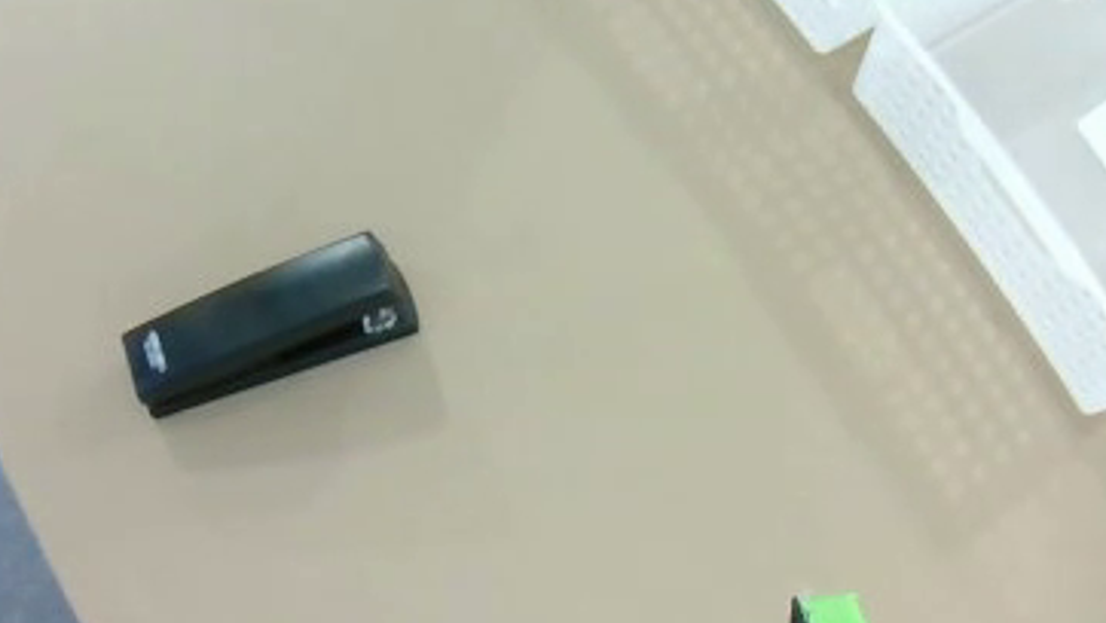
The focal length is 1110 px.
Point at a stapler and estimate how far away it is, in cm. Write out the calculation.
Pixel: (273, 328)
Edge pixels: (130, 369), (402, 278)
Size in the image = √((402 − 130)² + (369 − 278)²) = 287 px
Actual size ≈ 11.5 cm
Distance = focal length × actual size / size in the image = 1110 × 11.5 / 287 = 44.5 cm
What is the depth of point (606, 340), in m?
0.467
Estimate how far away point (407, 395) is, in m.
0.464
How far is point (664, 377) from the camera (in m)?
0.461
